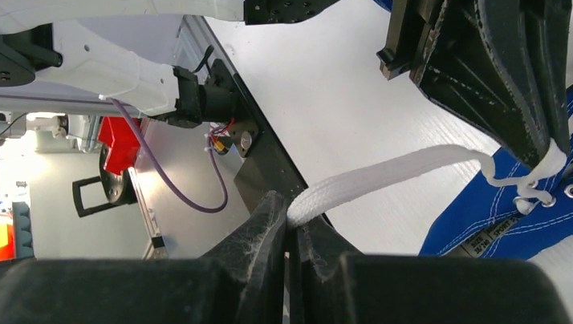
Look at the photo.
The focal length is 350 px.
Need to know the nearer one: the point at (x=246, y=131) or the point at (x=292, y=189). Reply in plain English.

I'd say the point at (x=292, y=189).

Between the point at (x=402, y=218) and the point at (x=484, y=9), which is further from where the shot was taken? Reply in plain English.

The point at (x=402, y=218) is the farther one.

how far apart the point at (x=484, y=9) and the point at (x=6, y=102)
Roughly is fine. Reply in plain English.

83 centimetres or so.

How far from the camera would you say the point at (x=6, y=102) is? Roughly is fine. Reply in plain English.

It's 68 centimetres away.

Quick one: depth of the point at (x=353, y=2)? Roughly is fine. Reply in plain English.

It's roughly 41 centimetres from the lens.

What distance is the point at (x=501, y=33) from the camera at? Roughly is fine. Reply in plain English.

Around 14 centimetres.

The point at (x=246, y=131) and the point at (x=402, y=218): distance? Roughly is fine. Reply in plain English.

About 31 centimetres.

